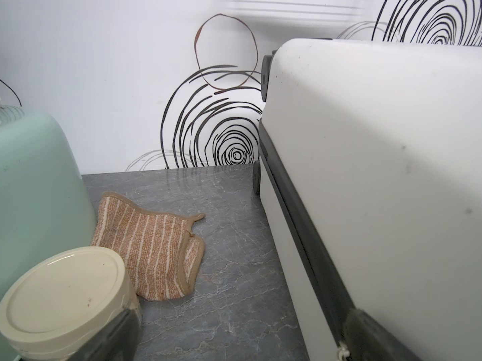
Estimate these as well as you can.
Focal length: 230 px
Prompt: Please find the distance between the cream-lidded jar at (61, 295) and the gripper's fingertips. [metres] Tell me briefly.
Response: Estimated at 0.153 m.

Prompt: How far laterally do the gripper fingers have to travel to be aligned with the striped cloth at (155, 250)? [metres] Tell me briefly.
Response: My estimate is 0.106 m left.

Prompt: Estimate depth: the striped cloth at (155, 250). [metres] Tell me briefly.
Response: Estimated at 0.277 m.

